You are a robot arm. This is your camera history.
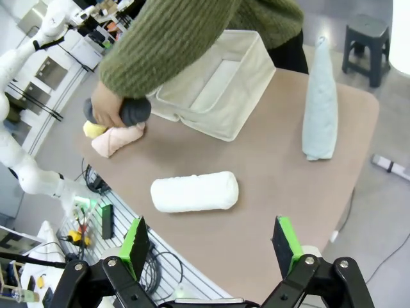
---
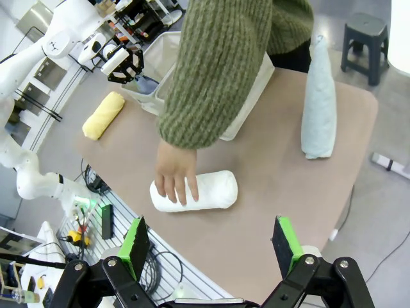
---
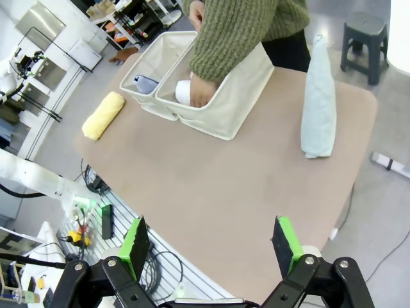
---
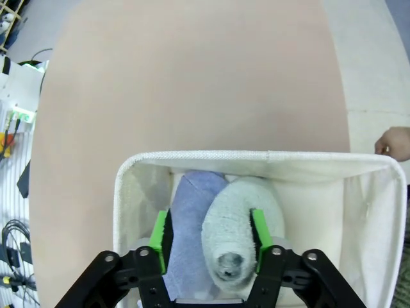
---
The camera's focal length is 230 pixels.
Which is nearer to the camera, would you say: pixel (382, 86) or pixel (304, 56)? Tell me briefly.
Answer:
pixel (304, 56)
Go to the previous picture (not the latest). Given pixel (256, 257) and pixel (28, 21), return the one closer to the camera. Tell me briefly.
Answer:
Should be pixel (256, 257).
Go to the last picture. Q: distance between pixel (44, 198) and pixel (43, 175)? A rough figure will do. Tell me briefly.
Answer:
About 5cm.
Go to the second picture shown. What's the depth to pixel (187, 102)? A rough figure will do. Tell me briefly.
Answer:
Estimated at 37cm.
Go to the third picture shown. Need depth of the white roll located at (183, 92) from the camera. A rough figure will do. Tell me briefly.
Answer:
The depth is 68cm.
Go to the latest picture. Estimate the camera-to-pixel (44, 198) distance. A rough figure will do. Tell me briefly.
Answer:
About 38cm.
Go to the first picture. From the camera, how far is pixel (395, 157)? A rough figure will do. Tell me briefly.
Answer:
Depth: 113cm.
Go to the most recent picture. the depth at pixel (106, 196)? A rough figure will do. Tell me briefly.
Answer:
Looks like 36cm.
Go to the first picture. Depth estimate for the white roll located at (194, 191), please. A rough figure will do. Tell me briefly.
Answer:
Roughly 52cm from the viewpoint.
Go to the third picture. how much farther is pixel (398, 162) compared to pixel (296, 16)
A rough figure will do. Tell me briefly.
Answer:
52cm farther.
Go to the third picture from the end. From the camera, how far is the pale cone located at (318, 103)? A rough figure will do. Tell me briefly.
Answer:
Its depth is about 43cm.
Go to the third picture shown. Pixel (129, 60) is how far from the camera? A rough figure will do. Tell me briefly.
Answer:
Roughly 113cm.
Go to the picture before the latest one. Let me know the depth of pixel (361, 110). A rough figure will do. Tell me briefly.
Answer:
About 48cm.
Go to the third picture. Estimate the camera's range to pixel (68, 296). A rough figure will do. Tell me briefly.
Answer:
Its depth is about 7cm.
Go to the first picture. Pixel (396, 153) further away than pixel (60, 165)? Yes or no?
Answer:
No.
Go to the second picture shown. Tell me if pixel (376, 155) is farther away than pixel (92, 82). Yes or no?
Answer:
No.
